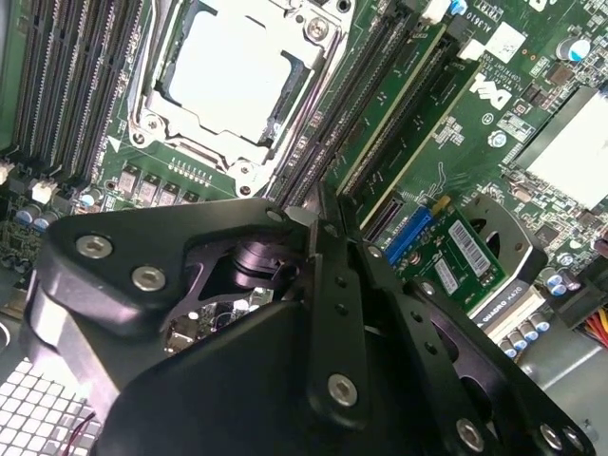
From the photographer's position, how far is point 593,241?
0.206 m

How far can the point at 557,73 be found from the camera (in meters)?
0.160

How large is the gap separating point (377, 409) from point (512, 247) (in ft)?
0.312

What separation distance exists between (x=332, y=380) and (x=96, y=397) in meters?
0.041

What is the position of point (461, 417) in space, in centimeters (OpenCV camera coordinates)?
(3.0, 3.6, 7.0)

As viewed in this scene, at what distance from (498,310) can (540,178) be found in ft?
0.255

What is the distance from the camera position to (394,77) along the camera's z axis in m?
0.156

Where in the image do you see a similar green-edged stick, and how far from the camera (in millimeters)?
[432, 118], 147 millimeters

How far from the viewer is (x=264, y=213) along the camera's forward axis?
0.382ft

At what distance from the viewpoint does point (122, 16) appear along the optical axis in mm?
152

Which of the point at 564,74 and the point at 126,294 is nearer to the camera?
the point at 126,294

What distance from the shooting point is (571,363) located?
0.714 feet

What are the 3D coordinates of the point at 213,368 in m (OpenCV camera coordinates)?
(-0.016, 0.025, 0.065)

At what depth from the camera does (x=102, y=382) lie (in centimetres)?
6.3

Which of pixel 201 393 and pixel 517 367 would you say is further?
pixel 517 367

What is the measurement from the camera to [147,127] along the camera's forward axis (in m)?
0.173

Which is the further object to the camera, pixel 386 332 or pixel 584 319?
pixel 584 319

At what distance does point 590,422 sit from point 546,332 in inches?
2.08
